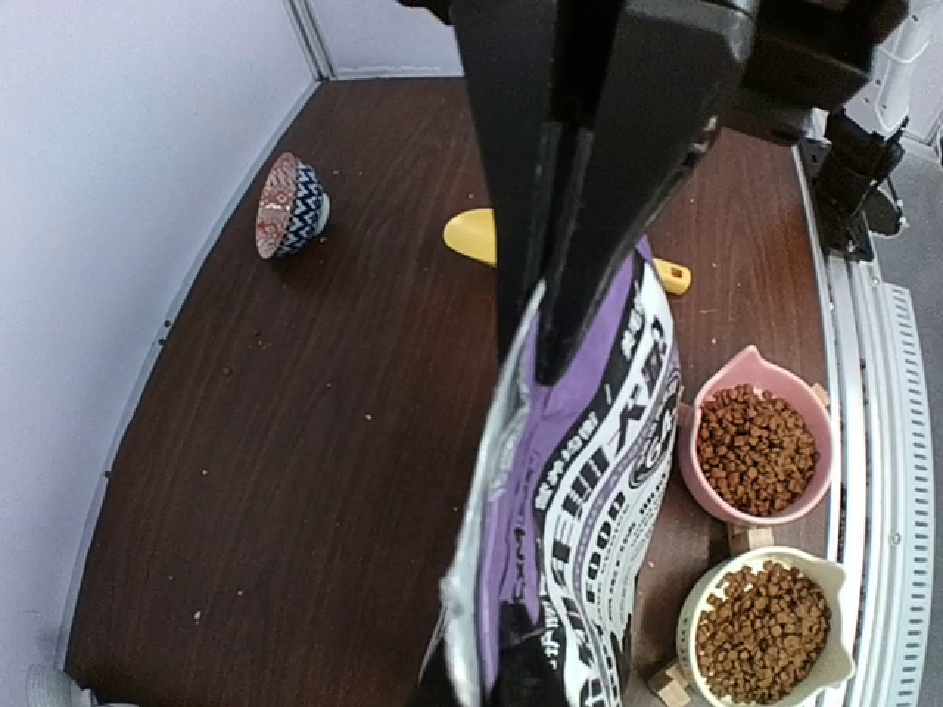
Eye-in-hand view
[request] How far are the pincers' tips from the scoop at pixel (469,236)? Answer in inches.
[reply] 15.1 inches
